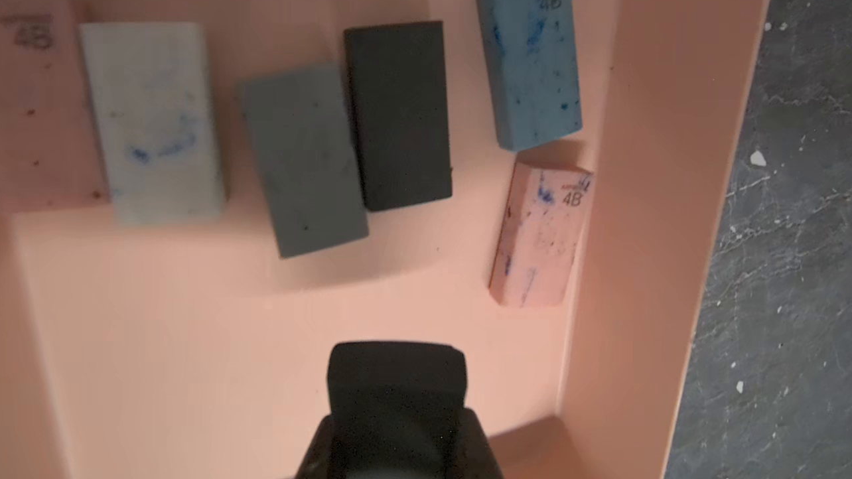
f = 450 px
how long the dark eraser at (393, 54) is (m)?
0.043 metres
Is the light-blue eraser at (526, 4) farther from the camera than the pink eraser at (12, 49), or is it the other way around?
the light-blue eraser
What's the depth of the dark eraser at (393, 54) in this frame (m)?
0.107 metres
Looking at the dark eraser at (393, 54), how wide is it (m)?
0.023 metres
